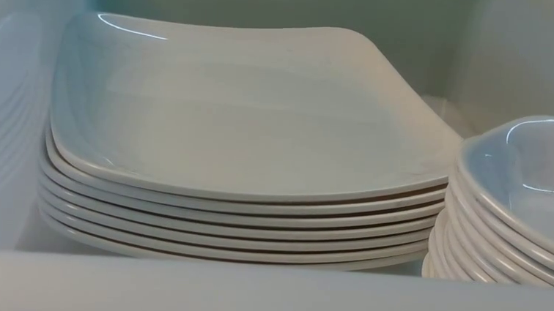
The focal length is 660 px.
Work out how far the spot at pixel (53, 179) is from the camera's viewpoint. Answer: ~30.7 cm
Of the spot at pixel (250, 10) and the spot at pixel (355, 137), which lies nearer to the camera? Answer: the spot at pixel (355, 137)
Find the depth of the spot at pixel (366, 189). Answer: ~33.2 cm
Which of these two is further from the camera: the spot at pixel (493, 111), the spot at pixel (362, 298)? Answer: the spot at pixel (493, 111)
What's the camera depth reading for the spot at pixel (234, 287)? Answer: ~13.6 cm
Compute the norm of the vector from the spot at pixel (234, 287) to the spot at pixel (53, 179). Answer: ~19.5 cm
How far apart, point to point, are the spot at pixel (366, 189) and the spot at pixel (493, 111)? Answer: ~25.6 cm
